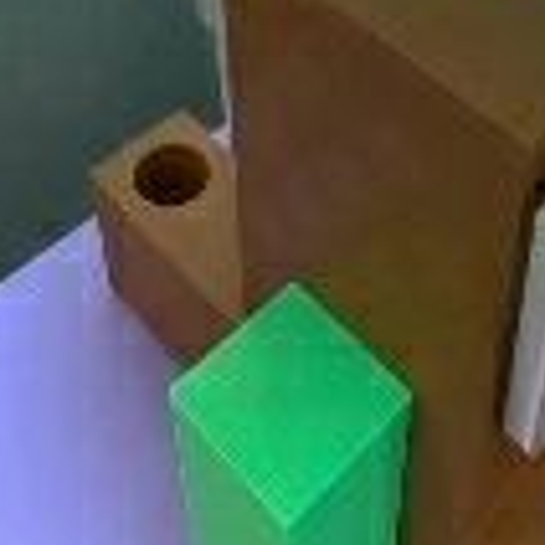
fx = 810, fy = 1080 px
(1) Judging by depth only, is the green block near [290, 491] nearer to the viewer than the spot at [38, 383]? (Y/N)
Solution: Y
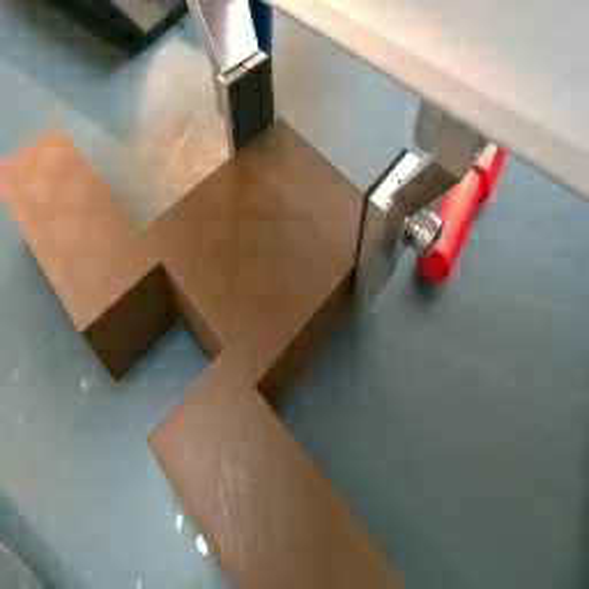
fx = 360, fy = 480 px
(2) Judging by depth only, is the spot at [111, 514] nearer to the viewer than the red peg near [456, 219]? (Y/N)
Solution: Y
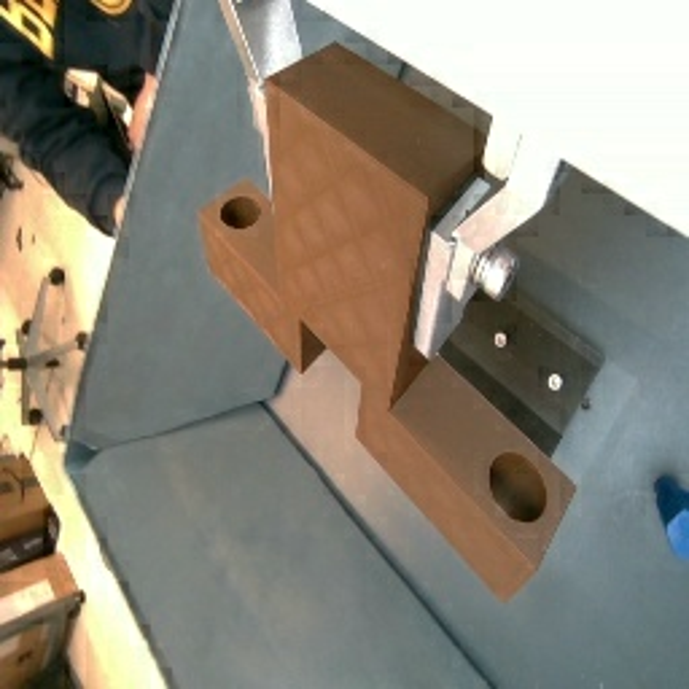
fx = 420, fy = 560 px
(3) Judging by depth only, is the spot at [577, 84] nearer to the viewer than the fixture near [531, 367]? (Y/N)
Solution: Y
